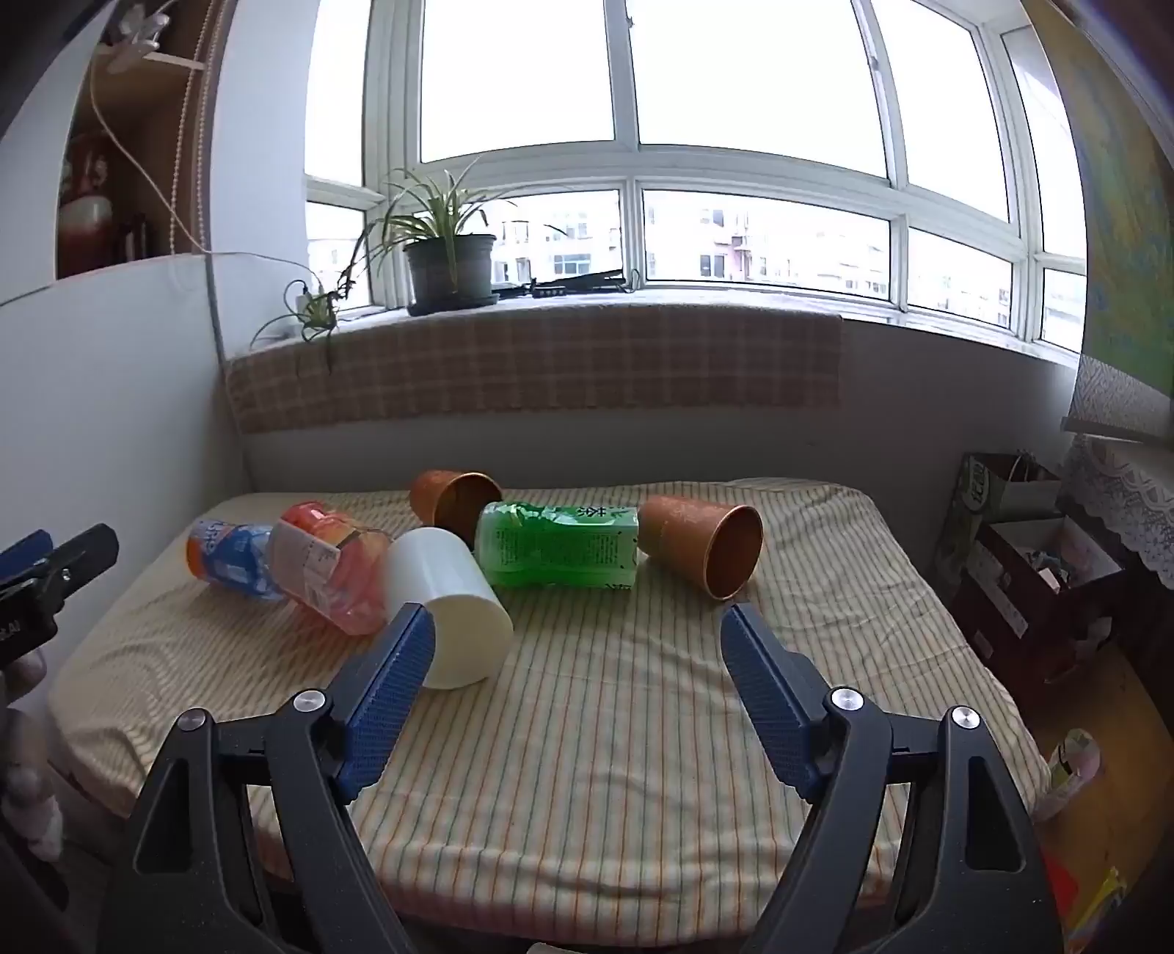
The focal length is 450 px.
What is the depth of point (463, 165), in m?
1.029
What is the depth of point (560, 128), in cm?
98.3
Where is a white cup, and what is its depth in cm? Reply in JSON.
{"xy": [430, 568], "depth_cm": 25.5}
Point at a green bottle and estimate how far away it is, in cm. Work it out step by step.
Position in the image: (527, 544)
Opposite edges: (475, 543), (636, 548)
Size in pixels = sqrt((636 - 475)**2 + (548 - 543)**2) = 161 px
True size ~ 11.4 cm
Distance from the camera = focal length * true size / size in pixels = 450 * 11.4 / 161 = 31.9 cm
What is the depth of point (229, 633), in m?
0.282
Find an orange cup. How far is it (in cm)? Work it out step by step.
Position in the image: (727, 551)
Opposite edges: (694, 582), (703, 500)
Size in pixels = sqrt((703 - 694)**2 + (582 - 500)**2) = 82 px
True size ~ 5.9 cm
Distance from the camera = focal length * true size / size in pixels = 450 * 5.9 / 82 = 32.4 cm
